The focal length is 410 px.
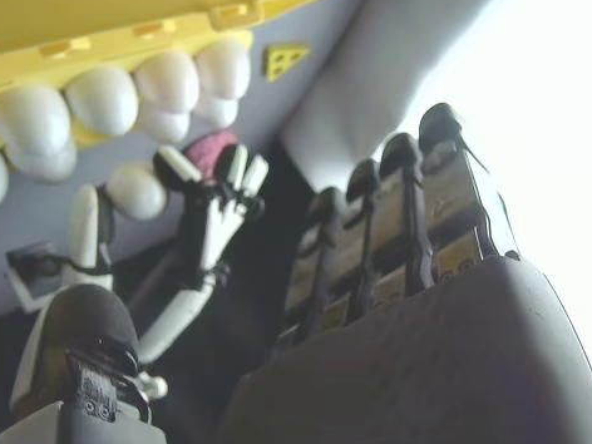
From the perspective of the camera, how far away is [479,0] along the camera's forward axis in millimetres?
337

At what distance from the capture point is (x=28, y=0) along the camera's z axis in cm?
15.5

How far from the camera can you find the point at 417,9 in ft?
1.26

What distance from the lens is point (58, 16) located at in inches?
6.31

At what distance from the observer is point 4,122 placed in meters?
0.23

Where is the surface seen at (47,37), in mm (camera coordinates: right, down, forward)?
(-90, -67, 158)

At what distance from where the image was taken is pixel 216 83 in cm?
30.8

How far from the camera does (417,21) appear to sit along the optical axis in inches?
15.26

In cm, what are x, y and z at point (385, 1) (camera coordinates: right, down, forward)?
(8.6, -21.0, 40.9)

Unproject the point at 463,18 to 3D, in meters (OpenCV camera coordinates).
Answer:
(0.140, -0.170, 0.352)

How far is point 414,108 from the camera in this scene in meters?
0.42

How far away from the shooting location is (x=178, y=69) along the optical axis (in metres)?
0.28
